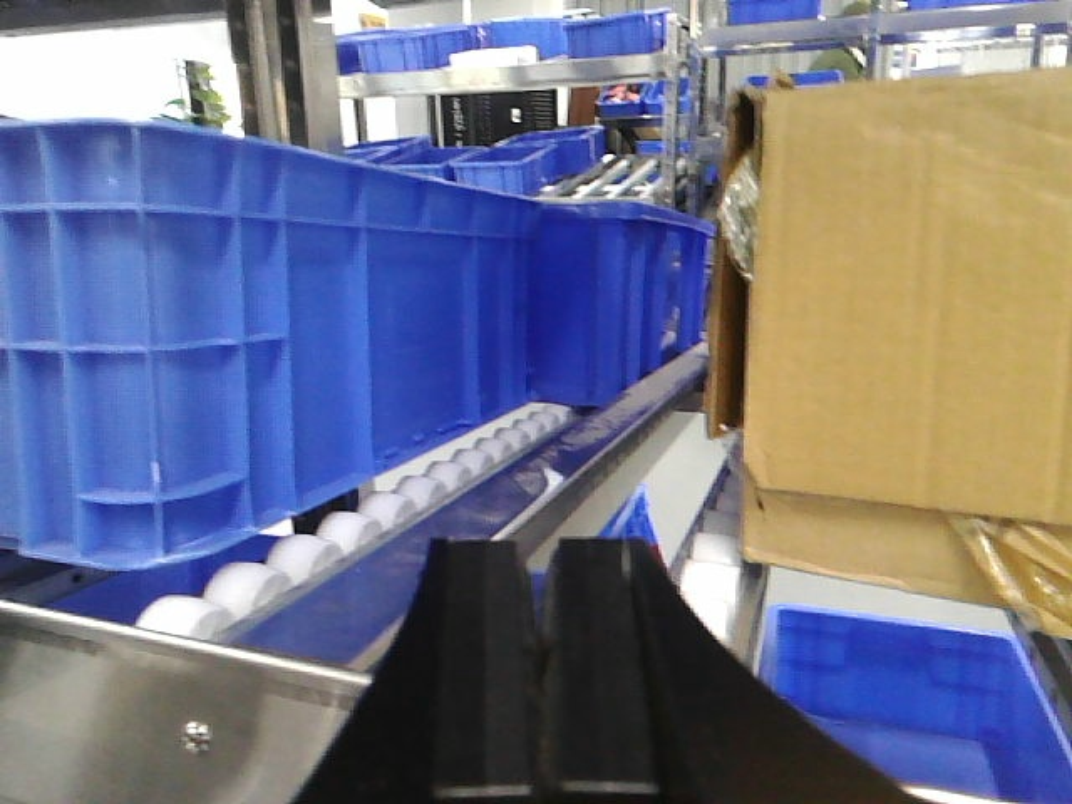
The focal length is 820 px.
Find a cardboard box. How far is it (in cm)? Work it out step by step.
Position in the image: (907, 309)
Endpoints: (890, 82), (890, 583)
Apparent size = 583 − 82 = 501 px
Actual size ≈ 19.1 cm
Distance from the camera = focal length × actual size ÷ apparent size = 820 × 19.1 ÷ 501 = 31.3 cm
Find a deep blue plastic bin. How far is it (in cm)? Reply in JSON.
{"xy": [943, 707], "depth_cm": 103.7}
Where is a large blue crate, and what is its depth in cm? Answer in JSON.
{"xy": [615, 272], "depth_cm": 67.8}
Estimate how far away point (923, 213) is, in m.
0.30
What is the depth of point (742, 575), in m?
0.35
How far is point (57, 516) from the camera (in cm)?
31.5
